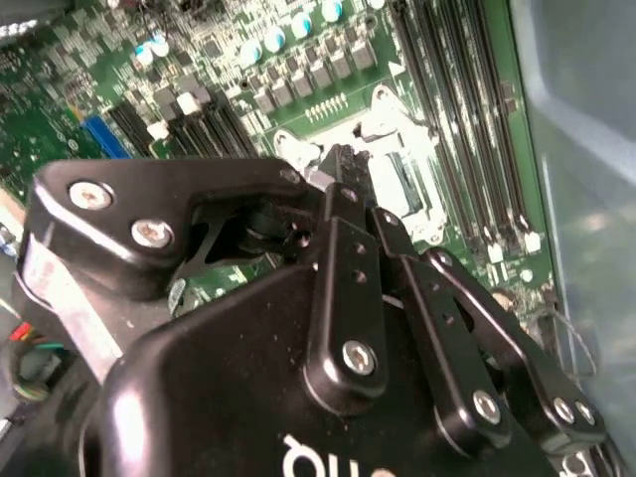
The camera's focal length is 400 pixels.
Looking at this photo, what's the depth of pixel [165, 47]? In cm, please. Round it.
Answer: The depth is 18 centimeters.
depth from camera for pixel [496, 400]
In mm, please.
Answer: 78 millimeters, roughly.
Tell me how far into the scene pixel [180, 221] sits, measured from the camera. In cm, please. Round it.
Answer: 8 centimeters, roughly.
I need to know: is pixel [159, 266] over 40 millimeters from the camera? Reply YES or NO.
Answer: YES.
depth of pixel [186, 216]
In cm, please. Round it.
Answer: About 8 centimeters from the camera.
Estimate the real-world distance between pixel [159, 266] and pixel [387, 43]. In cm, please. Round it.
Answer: Around 16 centimeters, point to point.
